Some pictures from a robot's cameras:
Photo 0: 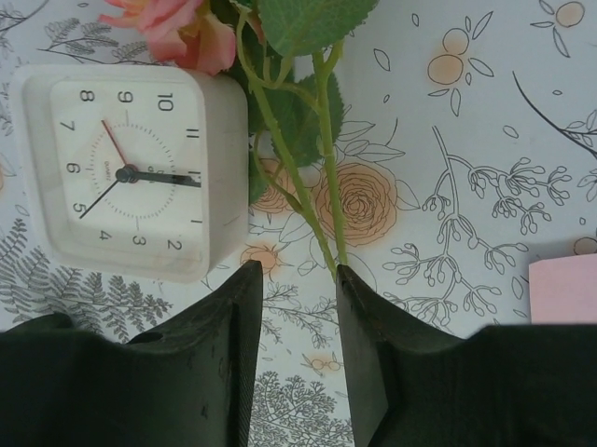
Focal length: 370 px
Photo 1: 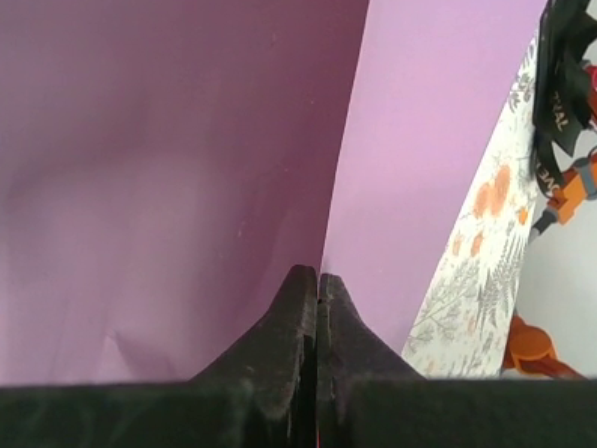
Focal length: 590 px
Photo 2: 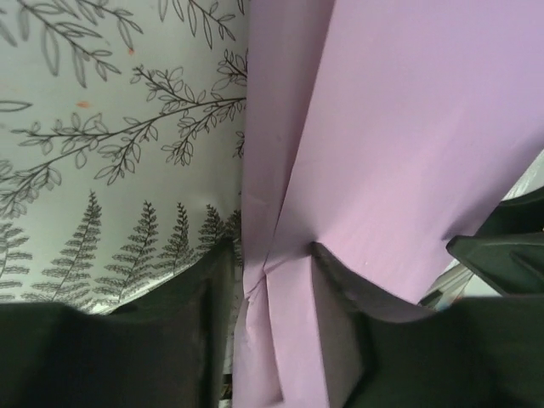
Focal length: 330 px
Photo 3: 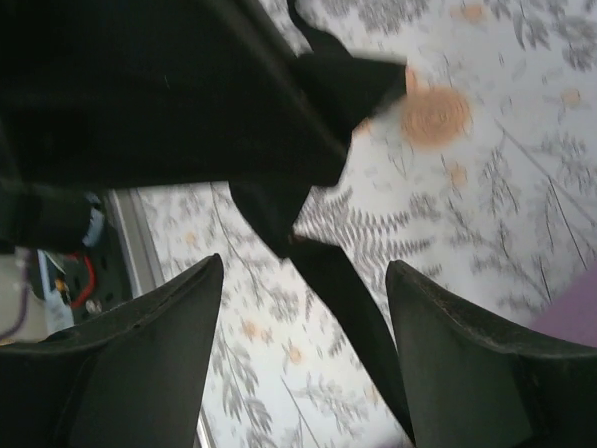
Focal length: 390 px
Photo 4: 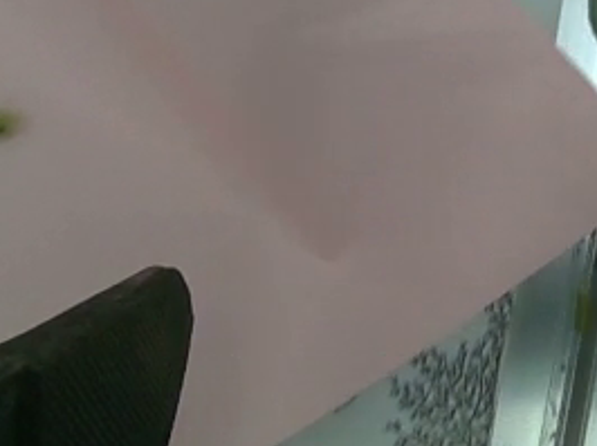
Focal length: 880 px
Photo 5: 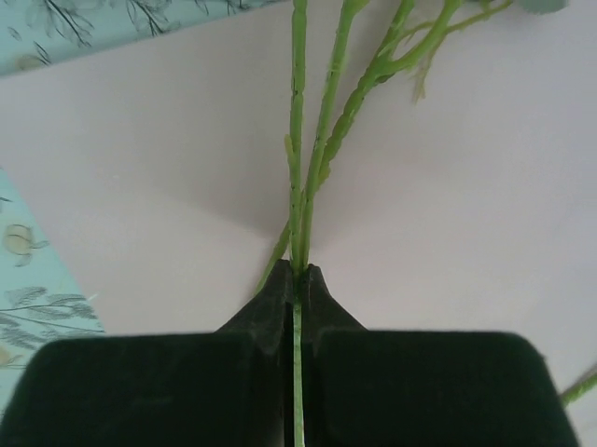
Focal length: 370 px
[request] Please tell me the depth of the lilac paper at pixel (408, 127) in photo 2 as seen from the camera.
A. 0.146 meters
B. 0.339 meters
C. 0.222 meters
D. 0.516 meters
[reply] A
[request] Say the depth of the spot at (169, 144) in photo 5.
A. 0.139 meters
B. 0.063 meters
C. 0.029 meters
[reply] A
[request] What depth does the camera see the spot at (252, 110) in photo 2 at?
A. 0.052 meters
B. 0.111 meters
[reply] B
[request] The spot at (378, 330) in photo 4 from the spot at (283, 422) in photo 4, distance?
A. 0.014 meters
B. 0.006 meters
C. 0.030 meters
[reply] C
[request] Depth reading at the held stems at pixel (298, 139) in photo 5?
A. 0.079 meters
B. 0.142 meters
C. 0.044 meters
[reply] B
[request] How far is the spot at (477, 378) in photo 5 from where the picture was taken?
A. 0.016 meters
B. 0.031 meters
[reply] B
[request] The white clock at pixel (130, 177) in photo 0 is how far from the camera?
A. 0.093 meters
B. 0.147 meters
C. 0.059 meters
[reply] B
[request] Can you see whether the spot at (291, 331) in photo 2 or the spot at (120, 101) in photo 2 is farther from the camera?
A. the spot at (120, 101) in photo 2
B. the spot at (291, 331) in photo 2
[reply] B
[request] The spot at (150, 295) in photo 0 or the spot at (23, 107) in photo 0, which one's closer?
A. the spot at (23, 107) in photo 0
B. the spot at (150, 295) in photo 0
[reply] A
